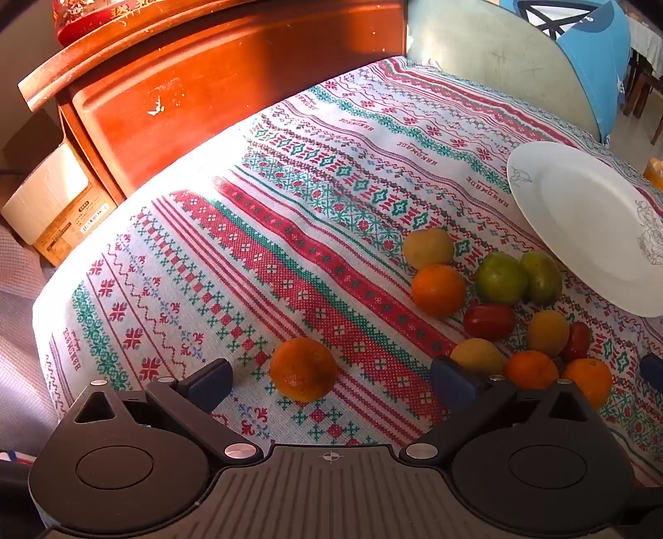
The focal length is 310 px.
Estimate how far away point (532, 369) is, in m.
0.12
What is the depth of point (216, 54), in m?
0.20
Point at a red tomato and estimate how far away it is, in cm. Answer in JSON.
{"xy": [493, 321], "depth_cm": 14.5}
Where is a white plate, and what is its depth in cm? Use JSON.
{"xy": [588, 214], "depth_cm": 19.4}
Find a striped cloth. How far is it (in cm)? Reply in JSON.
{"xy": [270, 236], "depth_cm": 20.0}
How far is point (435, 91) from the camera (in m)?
0.31
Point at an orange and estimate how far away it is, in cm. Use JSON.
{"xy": [302, 367], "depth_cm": 12.9}
